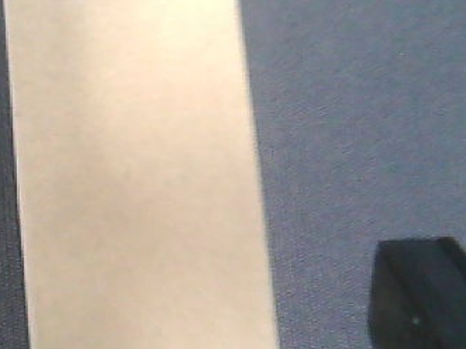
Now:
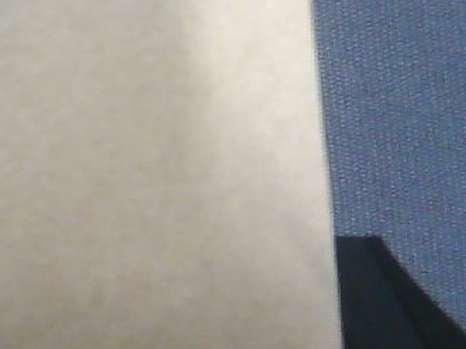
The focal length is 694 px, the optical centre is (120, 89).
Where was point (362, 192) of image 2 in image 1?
[291, 206]
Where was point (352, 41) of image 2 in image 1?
[280, 89]
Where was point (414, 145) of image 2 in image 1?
[330, 170]
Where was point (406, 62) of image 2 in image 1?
[321, 106]
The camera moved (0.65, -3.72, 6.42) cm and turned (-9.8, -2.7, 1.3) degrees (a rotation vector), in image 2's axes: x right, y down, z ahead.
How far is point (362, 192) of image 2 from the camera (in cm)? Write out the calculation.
Match in image 1: (291, 206)
Lens distortion: small
Without the rotation = (291, 206) rotated by (9.8, 2.7, -1.3) degrees = (325, 83)
Parallax in y = 83 − 192 = -109 px
Pixels from centre = 83 − 89 = -6 px
Depth = (focal length × move down − pixels from centre × move ahead) ÷ parallax = (694 × (-3.72) − (-6) × 6.42) ÷ (-109) = (-2581.68 − (-38.52)) ÷ (-109) = -2543.16 ÷ (-109) = 23.3 cm
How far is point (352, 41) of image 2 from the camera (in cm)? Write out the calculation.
Match in image 1: (280, 89)
Lens distortion: small
Without the rotation = (280, 89) rotated by (9.8, 2.7, -1.3) degrees = (316, -36)
Parallax in y = -36 − 41 = -77 px
Pixels from centre = -36 − 89 = -125 px
Depth = (focal length × move down − pixels from centre × move ahead) ÷ parallax = (694 × (-3.72) − (-125) × 6.42) ÷ (-77) = (-2581.68 − (-802.5)) ÷ (-77) = -1779.18 ÷ (-77) = 23.1 cm
